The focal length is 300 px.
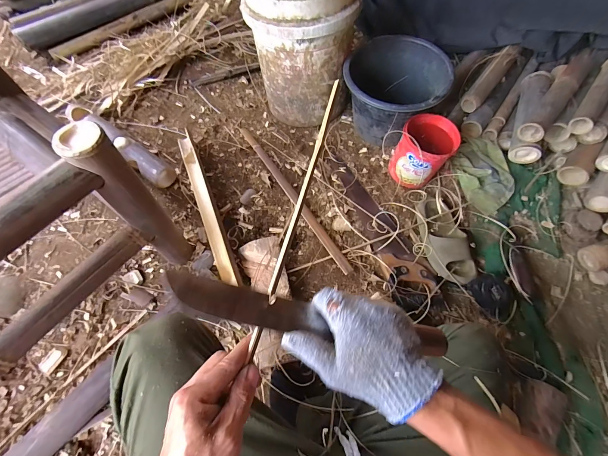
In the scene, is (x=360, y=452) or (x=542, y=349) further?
(x=542, y=349)

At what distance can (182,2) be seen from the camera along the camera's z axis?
3.479ft

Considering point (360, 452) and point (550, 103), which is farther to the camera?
point (550, 103)

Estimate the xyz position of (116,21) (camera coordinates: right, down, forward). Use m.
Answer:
(-0.706, -0.776, 1.114)

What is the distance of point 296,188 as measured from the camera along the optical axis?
86.8cm

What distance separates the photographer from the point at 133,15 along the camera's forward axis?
3.698ft

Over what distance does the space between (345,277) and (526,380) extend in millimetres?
433

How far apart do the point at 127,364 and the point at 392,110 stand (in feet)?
2.432

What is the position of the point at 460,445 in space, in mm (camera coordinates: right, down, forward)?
(138, 193, 262)

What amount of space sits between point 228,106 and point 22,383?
917mm

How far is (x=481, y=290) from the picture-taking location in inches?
26.90

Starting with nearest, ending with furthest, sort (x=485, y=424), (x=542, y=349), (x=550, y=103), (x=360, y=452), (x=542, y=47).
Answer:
(x=485, y=424)
(x=360, y=452)
(x=542, y=349)
(x=550, y=103)
(x=542, y=47)

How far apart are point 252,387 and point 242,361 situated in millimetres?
25

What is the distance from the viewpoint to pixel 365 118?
0.844 meters

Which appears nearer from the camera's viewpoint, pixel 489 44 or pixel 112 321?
pixel 112 321

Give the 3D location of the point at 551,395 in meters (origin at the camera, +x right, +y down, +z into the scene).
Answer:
(0.488, 0.330, 0.585)

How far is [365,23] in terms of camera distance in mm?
1130

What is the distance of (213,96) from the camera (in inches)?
40.93

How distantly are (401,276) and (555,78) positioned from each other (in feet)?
2.362

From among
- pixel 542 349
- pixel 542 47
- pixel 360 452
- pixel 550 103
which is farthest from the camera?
pixel 542 47

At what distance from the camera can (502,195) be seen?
0.834m

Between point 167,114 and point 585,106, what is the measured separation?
120.1 cm

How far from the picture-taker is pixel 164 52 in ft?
3.322
